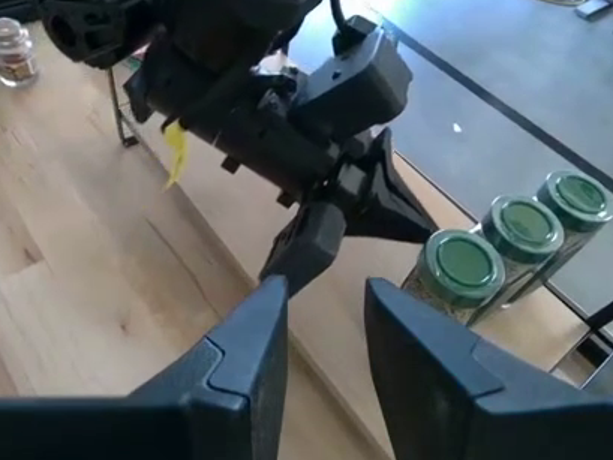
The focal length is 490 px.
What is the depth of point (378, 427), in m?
0.311
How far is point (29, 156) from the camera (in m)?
0.466
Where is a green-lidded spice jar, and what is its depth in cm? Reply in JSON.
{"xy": [456, 277], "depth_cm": 25.8}
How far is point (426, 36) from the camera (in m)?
2.280
